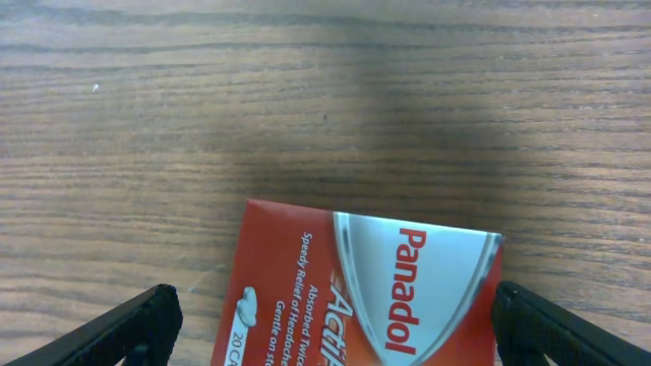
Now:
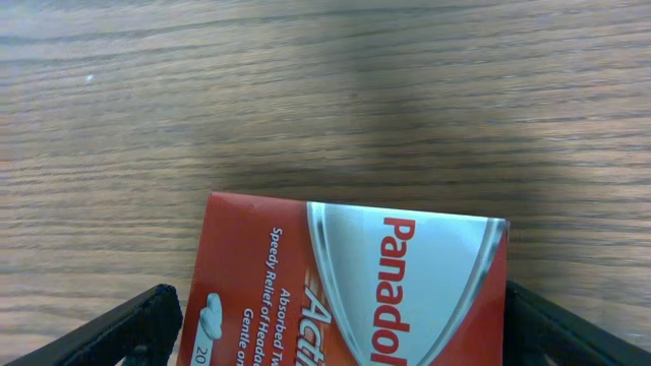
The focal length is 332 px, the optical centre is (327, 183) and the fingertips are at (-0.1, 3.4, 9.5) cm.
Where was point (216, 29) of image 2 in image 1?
[211, 51]
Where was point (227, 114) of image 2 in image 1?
[218, 127]
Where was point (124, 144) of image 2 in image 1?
[125, 148]
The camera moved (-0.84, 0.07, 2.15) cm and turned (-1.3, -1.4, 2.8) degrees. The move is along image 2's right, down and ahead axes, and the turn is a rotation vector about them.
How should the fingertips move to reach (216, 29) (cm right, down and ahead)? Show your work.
In image 1: (211, 51)
Lens distortion: small
Without the rotation = (211, 51) rotated by (1.3, 1.4, -2.8) degrees = (213, 49)
Parallax in y = 49 - 29 = 20 px
Pixels from centre = 49 - 183 = -134 px
Depth = (focal length * move down - pixels from centre * move ahead) / parallax = (332 * 0.07 - (-134) * 2.15) / 20 = (23.24 - (-288.1)) / 20 = 311.34 / 20 = 15.6 cm
Right of the camera = (x - centre x) * depth / focal length = (216 - 327) * 15.6 / 332 = -5.2 cm
Down from the camera = (y - centre y) * depth / focal length = (29 - 183) * 15.6 / 332 = -7.2 cm
Offset = (right, down, depth) - fingertips = (-5.2, -7.2, 15.6) - (-0.1, 3.4, 9.5) = (-5.1, -10.6, 6.1) cm
Between the fingers? no
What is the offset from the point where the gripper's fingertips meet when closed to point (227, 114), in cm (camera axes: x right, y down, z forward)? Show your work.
In image 1: (218, 127)
Lens distortion: small
Without the rotation = (218, 127) rotated by (1.3, 1.4, -2.8) degrees = (224, 125)
Parallax in y = 125 - 114 = 11 px
Pixels from centre = 125 - 183 = -58 px
Depth = (focal length * move down - pixels from centre * move ahead) / parallax = (332 * 0.07 - (-58) * 2.15) / 11 = (23.24 - (-124.7)) / 11 = 147.94 / 11 = 13.4 cm
Right of the camera = (x - centre x) * depth / focal length = (227 - 327) * 13.4 / 332 = -4.0 cm
Down from the camera = (y - centre y) * depth / focal length = (114 - 183) * 13.4 / 332 = -2.8 cm
Offset = (right, down, depth) - fingertips = (-4.0, -2.8, 13.4) - (-0.1, 3.4, 9.5) = (-3.9, -6.2, 3.9) cm
Between the fingers? no
